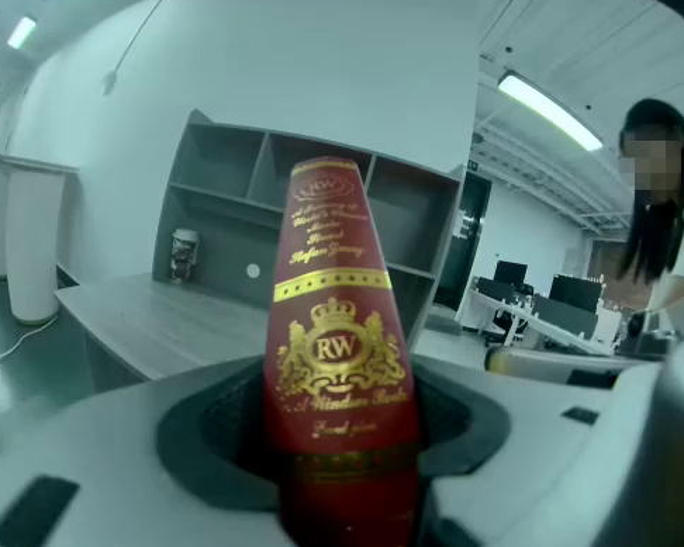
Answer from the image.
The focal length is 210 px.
- dist pixel (434, 225) to the book at (334, 312): 0.64 metres
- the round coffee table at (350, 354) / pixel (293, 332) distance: not found
- the grey shelf at (221, 180) z distance from camera: 0.64 metres
